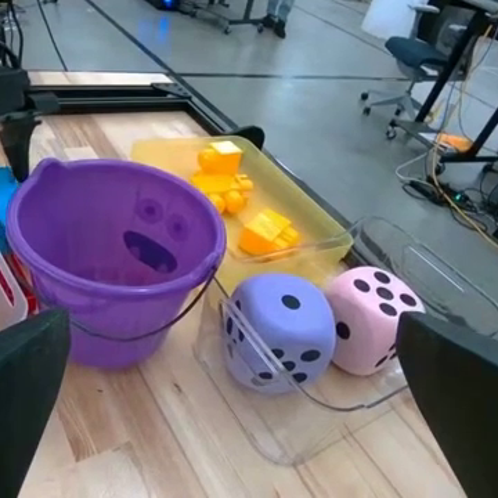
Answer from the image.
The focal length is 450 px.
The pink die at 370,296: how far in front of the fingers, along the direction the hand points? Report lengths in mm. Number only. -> 286
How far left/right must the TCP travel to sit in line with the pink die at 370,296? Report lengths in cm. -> right by 15.5
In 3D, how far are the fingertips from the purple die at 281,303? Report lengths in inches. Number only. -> 11.3
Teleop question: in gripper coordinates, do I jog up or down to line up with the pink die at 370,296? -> down
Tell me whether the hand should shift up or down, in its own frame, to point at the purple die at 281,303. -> down
